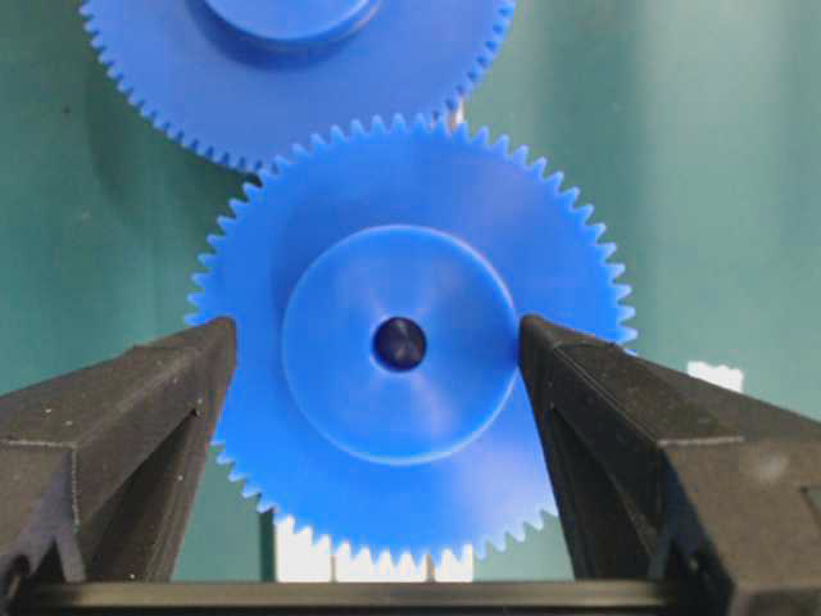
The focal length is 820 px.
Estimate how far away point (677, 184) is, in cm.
24.5
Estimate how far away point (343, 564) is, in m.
0.236
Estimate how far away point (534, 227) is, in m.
0.173
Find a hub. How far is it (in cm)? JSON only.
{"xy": [400, 339], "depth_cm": 16.6}
